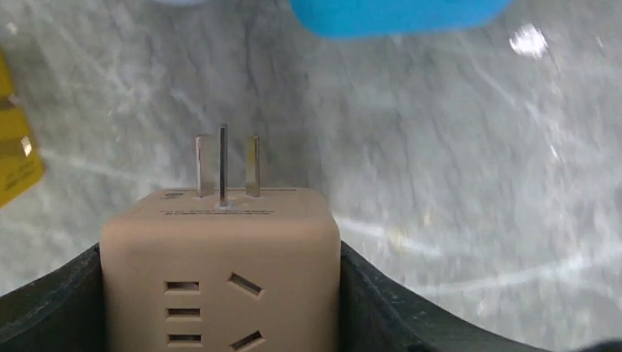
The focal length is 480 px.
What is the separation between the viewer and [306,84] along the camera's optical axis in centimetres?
17.2

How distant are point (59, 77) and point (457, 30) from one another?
0.145 meters

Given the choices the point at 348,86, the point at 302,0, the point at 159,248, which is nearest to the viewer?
the point at 159,248

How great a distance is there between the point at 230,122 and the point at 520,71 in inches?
3.91

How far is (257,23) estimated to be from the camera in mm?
164

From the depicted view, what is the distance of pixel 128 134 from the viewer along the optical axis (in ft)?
0.604

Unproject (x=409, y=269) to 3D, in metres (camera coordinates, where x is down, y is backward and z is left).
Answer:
(0.038, -0.198, -0.039)

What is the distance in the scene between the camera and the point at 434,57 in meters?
0.165

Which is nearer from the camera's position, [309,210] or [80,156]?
[309,210]

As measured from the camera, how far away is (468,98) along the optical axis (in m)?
0.169

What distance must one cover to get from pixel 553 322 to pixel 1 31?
9.64 inches

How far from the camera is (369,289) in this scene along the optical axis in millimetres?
103

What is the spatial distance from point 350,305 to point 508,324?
119 millimetres

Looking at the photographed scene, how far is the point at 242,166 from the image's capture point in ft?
0.607

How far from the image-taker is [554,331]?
0.204m

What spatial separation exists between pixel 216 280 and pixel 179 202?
30mm

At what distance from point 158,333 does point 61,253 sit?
0.132 m

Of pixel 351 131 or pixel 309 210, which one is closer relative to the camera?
pixel 309 210

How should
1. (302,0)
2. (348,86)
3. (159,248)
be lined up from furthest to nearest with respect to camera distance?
(348,86) > (302,0) > (159,248)

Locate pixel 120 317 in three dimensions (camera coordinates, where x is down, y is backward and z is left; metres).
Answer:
(0.033, -0.106, 0.044)

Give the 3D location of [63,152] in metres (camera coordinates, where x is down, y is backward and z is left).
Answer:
(-0.010, -0.189, 0.103)

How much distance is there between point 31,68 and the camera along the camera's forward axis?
0.176 meters

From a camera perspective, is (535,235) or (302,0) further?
(535,235)
